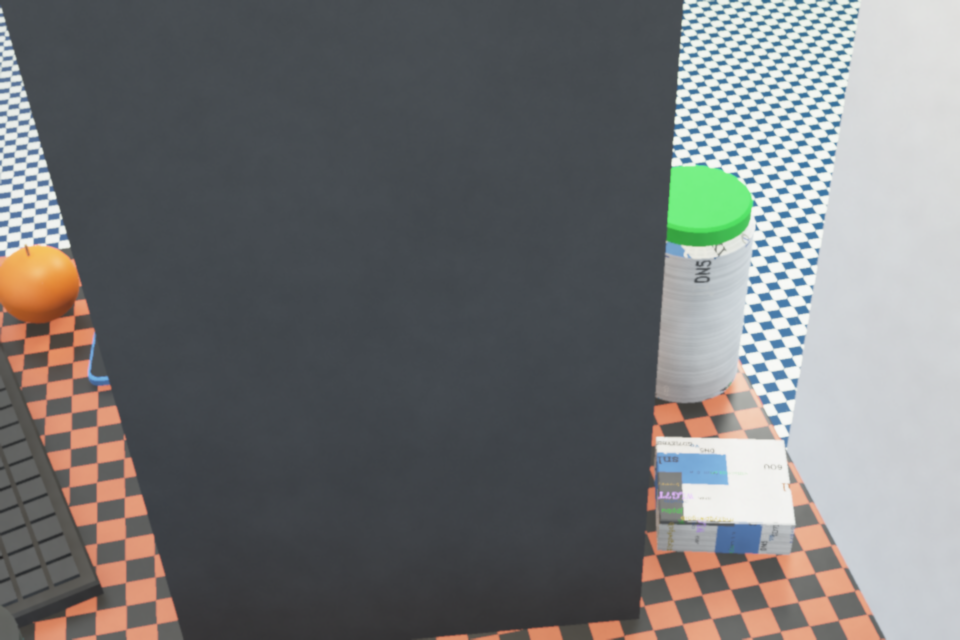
depth of the spot at pixel <360, 555>: 753 millimetres.
distance from camera to the jar at <704, 283>: 872 millimetres.
far object the spot at pixel <35, 155> vs the box at <723, 496>: The spot at pixel <35, 155>.
sensor-to-spot at pixel <40, 530> distance: 858 millimetres.
camera range to the spot at pixel <711, 515>: 833 millimetres.
